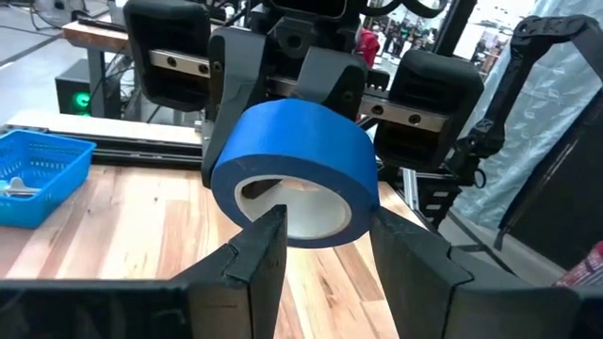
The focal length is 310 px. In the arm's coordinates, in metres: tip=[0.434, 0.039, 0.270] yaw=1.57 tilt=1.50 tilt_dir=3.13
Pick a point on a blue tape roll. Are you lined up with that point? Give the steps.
Blue tape roll: pixel (294, 141)
Going straight down, the gripper lands at: (331, 225)
Gap right in the picture: about -0.019 m
Gap up in the picture: about -0.002 m
Picture right, in the arm's axes = (cos(yaw), sin(yaw)) = (cos(1.57), sin(1.57)) = (0.001, 1.000)
Picture up, in the arm's axes = (-sin(yaw), cos(yaw)) = (-1.000, 0.001)
Move = gap right * picture right + gap up * picture up = -0.019 * (0.001, 1.000) + (-0.002) * (-1.000, 0.001) = (0.002, -0.019) m
Target = tip + move = (0.434, 0.039) + (0.002, -0.019) = (0.436, 0.020) m
Length of the move = sqrt(0.002^2 + (-0.019)^2) = 0.019 m
Lined up (within 0.02 m)? 0.019 < 0.02, so yes
